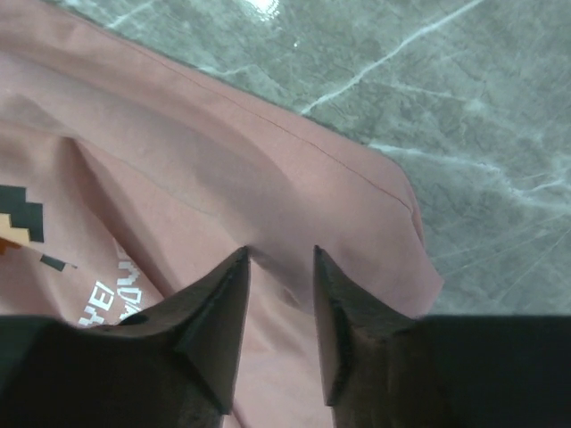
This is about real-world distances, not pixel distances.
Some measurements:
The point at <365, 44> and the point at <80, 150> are 15 cm apart.
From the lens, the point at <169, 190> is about 17 cm away.
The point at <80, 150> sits 18 cm from the camera.
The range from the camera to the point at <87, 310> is 22 cm.
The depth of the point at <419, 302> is 19 cm.
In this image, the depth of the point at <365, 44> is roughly 16 cm.
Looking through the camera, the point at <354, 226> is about 18 cm away.
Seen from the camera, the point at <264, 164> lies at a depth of 17 cm.
